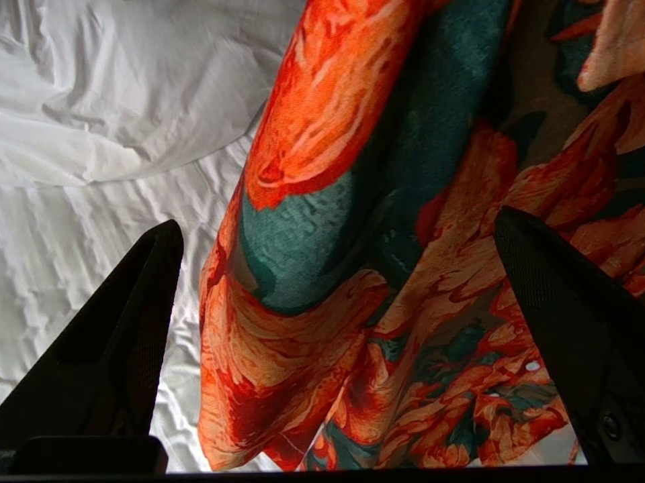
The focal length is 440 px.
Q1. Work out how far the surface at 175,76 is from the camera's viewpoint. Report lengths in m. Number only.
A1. 0.763

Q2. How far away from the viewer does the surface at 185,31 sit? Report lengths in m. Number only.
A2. 0.761

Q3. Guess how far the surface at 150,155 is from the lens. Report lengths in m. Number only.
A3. 0.785

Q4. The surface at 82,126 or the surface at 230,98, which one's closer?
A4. surface at 82,126

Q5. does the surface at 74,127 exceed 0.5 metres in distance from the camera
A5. Yep

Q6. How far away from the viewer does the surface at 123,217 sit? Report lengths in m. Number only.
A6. 0.760

